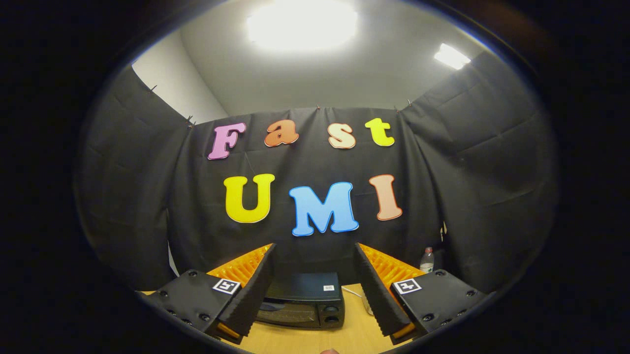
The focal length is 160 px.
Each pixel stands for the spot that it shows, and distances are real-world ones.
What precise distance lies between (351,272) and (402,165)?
79.0 cm

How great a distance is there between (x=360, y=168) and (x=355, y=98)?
5.287ft

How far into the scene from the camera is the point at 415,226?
0.747m

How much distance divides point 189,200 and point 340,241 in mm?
949

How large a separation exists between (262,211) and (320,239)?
0.345 meters

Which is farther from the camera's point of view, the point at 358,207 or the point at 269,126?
the point at 269,126

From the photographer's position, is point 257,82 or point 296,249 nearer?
point 296,249

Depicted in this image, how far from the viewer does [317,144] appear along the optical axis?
0.956 metres

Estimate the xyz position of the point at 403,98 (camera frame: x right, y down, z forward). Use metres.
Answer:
(1.219, -1.361, 1.766)

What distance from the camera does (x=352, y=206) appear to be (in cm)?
82.1

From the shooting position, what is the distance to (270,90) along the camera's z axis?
1.751m

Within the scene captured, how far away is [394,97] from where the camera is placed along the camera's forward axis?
178.6 cm

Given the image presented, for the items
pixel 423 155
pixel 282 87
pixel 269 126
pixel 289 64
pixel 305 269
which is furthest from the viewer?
pixel 282 87

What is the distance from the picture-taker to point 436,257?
610 mm

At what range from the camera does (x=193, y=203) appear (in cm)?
74.8

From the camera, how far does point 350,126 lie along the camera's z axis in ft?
3.381

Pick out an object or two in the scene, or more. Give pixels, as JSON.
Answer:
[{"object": "wooden table", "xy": [352, 336]}, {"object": "black toaster oven", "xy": [305, 299]}, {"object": "white cable", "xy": [356, 294]}, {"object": "clear plastic bottle", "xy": [427, 261]}]

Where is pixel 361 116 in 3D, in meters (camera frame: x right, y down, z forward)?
(0.314, -0.538, 1.071)
